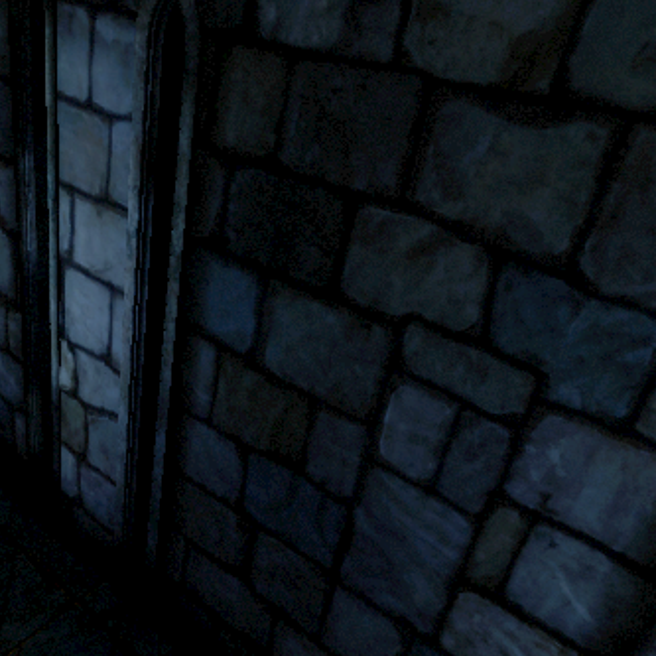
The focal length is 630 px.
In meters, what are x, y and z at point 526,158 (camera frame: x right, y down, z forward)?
(0.61, -0.53, 2.06)

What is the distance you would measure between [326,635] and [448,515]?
1141mm

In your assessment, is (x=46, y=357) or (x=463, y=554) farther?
(x=46, y=357)

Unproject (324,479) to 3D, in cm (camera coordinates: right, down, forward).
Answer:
(-3, 70, 295)

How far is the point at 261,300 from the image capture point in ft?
9.24

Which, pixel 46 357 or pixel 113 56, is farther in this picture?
pixel 46 357

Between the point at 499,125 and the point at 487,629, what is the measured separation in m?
2.00

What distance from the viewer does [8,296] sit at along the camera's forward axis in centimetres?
393

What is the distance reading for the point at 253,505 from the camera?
327 centimetres

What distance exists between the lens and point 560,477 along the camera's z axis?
92.0 inches

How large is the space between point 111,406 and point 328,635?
1.76 m

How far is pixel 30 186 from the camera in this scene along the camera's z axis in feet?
11.5

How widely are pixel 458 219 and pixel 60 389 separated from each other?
288 cm

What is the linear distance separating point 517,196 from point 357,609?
6.83 ft

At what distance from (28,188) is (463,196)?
2.58 metres

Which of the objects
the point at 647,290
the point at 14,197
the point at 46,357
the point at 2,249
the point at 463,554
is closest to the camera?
the point at 647,290

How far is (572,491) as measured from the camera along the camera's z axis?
2333 mm

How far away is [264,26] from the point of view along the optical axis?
2.37 metres

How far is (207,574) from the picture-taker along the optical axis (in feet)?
12.1

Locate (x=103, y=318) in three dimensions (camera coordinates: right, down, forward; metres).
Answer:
(-1.29, -0.06, 3.47)

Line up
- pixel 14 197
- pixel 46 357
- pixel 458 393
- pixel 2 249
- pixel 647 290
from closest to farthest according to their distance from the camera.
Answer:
pixel 647 290 → pixel 458 393 → pixel 14 197 → pixel 2 249 → pixel 46 357

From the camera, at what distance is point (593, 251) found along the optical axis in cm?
205

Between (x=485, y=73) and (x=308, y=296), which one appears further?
(x=308, y=296)
